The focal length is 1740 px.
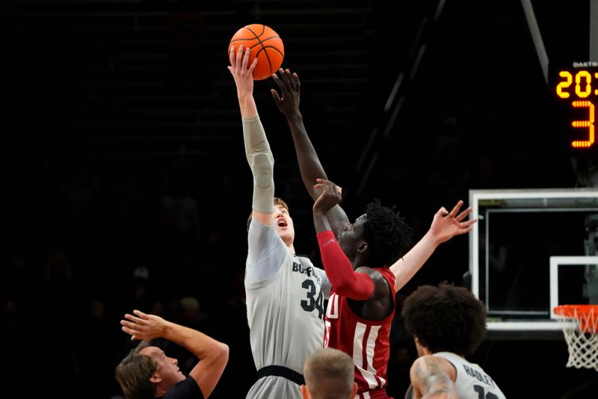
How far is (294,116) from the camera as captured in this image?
10099 millimetres

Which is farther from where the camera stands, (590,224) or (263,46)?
(590,224)

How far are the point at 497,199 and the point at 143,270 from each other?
670cm

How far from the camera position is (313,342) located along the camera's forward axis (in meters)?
9.07

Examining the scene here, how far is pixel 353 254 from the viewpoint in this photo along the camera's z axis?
929 cm

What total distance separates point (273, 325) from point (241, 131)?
12.3m

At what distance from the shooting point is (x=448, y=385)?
21.8ft

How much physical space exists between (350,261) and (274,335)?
55cm

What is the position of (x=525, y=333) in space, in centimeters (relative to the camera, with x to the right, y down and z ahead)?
(161, 95, 1236)

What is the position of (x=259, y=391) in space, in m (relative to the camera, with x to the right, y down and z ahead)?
(-0.21, 0.99, 8.95)

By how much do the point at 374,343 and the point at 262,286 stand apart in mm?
653

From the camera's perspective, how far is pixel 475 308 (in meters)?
7.35

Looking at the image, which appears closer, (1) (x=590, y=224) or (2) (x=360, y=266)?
(2) (x=360, y=266)

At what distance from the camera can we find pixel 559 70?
1333 cm

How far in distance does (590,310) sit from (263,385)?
3605mm

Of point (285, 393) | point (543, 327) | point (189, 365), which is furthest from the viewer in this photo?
point (189, 365)

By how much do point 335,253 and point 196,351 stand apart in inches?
32.9

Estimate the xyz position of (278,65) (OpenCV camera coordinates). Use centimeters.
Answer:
(-12, -75, 976)

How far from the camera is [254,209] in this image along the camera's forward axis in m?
8.96

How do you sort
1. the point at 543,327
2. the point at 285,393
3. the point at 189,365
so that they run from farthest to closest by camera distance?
the point at 189,365 → the point at 543,327 → the point at 285,393

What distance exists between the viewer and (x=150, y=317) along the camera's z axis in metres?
8.43

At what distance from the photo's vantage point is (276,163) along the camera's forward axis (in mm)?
22368

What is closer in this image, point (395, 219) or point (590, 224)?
point (395, 219)
